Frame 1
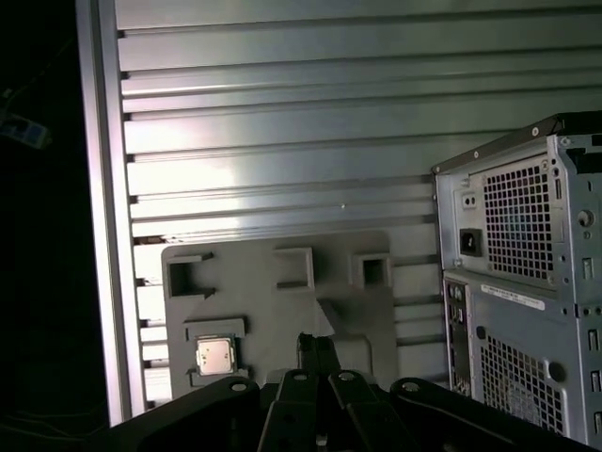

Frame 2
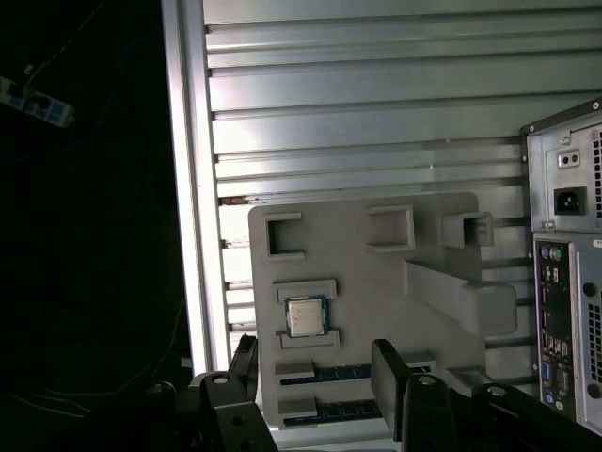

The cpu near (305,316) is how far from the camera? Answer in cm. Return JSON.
{"value_cm": 33.7}
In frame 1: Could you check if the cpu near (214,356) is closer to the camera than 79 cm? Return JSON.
{"value": true}
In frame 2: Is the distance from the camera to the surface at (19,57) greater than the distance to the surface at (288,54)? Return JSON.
{"value": true}
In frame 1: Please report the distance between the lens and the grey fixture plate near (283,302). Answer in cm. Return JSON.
{"value_cm": 35.5}
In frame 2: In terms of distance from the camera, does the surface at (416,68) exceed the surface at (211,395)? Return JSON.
{"value": true}
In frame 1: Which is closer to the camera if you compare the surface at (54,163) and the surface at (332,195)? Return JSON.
{"value": "surface at (332,195)"}
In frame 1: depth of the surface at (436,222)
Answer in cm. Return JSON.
{"value_cm": 36.4}
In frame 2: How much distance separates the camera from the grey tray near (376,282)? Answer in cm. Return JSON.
{"value_cm": 35.1}
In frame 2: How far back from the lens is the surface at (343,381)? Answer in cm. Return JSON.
{"value_cm": 33.5}
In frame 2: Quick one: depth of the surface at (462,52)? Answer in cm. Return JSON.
{"value_cm": 35.2}
